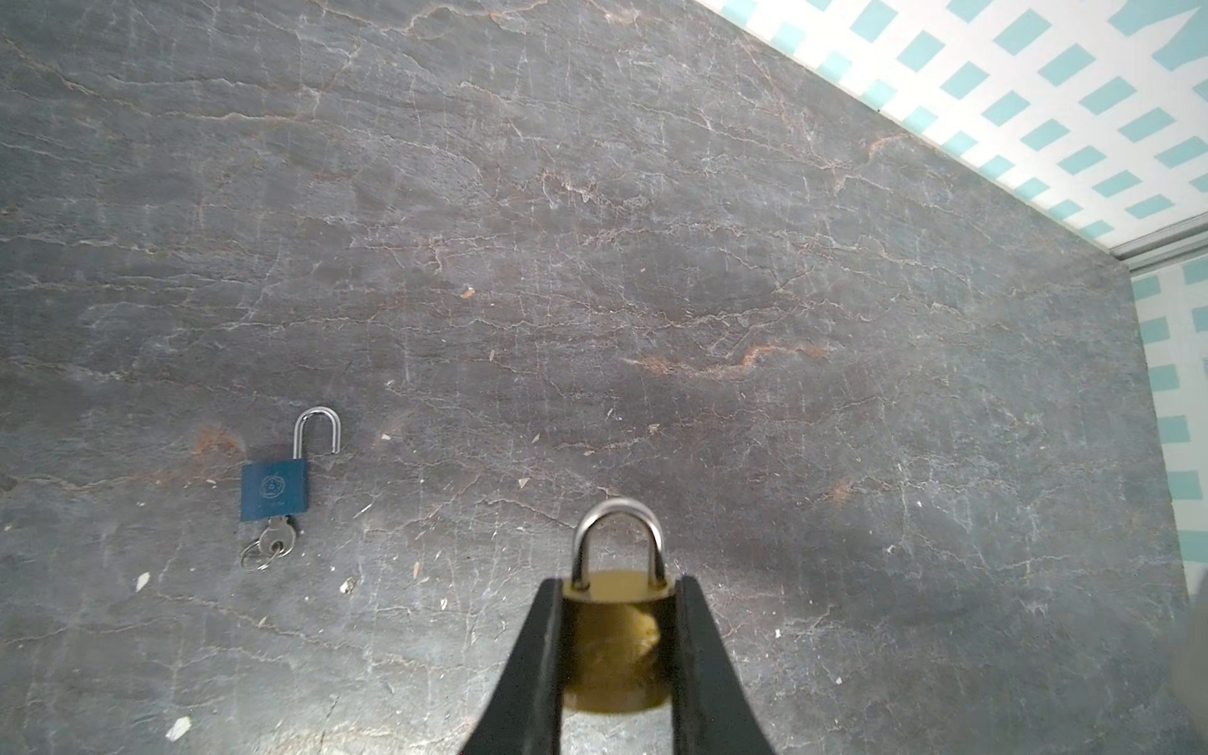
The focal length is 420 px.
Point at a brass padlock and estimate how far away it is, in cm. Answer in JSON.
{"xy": [618, 606], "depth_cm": 8.1}
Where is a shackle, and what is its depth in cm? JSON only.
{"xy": [316, 410], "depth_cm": 21.5}
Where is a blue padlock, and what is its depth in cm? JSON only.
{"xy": [274, 480], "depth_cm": 19.9}
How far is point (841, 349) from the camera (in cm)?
34.4
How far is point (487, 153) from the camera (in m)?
0.29
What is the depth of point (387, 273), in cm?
24.8
